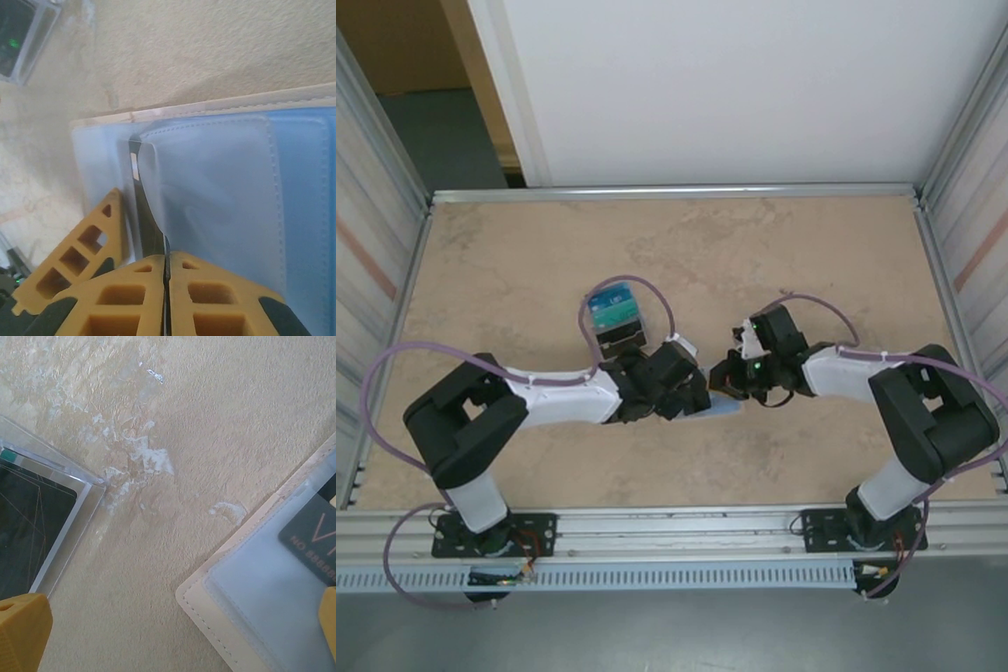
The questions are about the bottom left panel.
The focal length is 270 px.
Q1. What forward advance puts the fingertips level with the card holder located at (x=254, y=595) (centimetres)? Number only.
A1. 1.0

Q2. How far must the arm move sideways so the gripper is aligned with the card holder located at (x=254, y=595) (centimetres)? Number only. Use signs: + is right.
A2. 2.8

